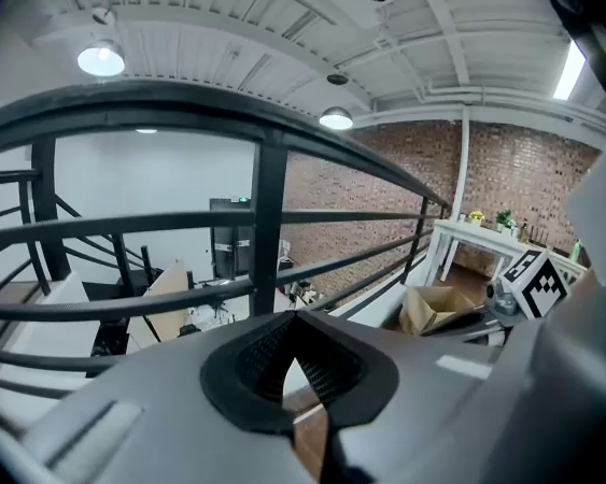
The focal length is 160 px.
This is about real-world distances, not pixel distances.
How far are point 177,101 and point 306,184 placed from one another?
456.3 cm

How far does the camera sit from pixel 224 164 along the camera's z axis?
4464 millimetres

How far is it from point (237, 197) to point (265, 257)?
545.4 cm

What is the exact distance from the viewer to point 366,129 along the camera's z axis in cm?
283.7

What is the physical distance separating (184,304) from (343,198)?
11.978 ft

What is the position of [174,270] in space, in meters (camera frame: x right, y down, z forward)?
(-2.943, 0.694, 3.104)

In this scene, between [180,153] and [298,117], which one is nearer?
[298,117]

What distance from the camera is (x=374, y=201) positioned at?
3008mm

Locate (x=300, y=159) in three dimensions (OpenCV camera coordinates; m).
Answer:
(-0.040, -2.445, 4.490)

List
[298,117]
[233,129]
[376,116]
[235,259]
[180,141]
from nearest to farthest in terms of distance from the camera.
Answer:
[233,129] → [298,117] → [376,116] → [180,141] → [235,259]

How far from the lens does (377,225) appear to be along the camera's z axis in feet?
9.963

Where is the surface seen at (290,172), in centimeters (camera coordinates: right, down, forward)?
(-39.9, -225.1, 497.7)

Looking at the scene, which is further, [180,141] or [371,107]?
[180,141]

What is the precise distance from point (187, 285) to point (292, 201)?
3.945 metres

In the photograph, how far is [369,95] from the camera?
237.7 cm

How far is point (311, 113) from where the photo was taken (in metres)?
3.535

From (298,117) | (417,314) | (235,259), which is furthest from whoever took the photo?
(235,259)

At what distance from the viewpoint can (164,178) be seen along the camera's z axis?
3463 millimetres

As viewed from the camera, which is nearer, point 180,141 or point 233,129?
point 233,129

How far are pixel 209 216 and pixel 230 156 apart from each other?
5.446 m

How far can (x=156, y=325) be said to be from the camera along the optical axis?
227.3 centimetres

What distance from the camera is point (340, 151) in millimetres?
393

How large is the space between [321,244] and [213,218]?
408.3 cm
